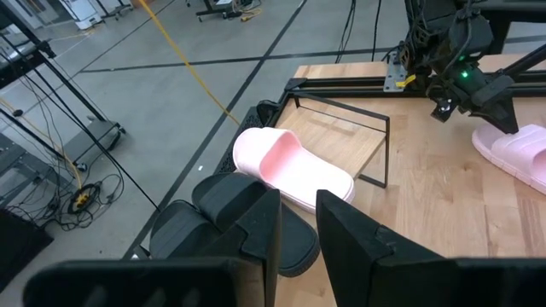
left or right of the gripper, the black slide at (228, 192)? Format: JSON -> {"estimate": "left"}
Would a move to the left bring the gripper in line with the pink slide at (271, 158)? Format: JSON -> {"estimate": true}
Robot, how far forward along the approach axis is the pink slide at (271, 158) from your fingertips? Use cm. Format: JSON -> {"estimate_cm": 32.9}
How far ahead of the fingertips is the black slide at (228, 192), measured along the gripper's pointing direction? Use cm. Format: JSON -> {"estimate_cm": 27.8}
